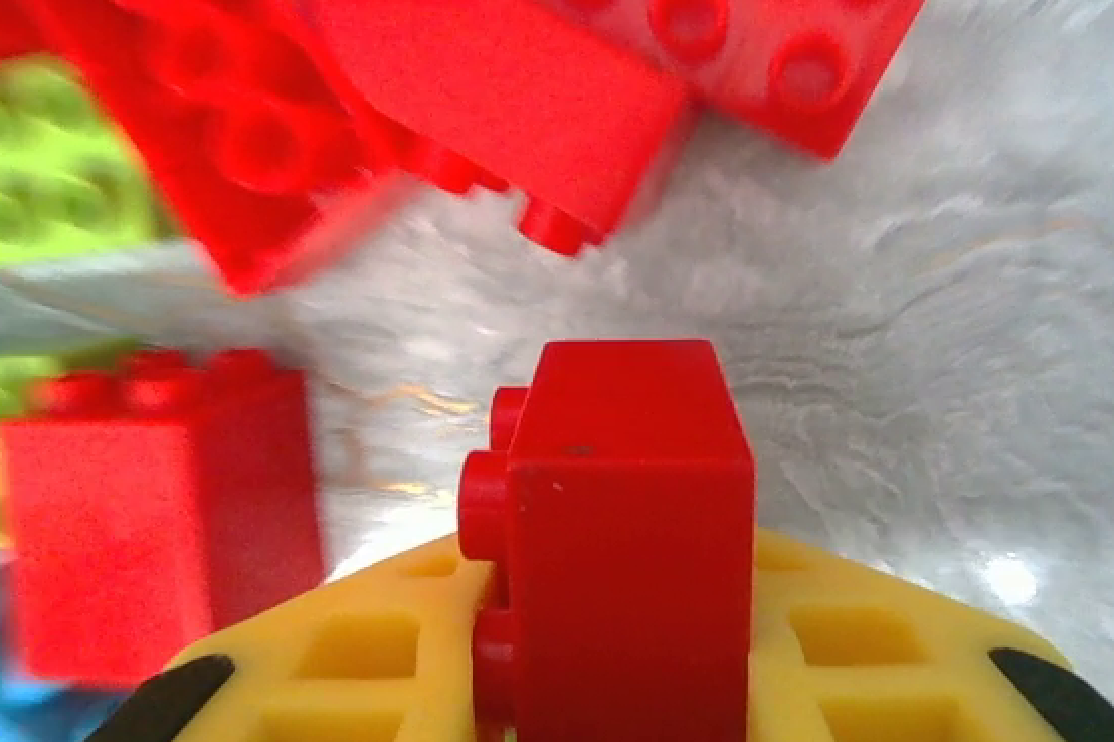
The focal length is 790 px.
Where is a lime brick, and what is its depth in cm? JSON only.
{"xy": [49, 179], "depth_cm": 12.8}
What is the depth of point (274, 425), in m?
0.123
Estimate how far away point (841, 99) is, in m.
0.094
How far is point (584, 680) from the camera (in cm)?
6.0
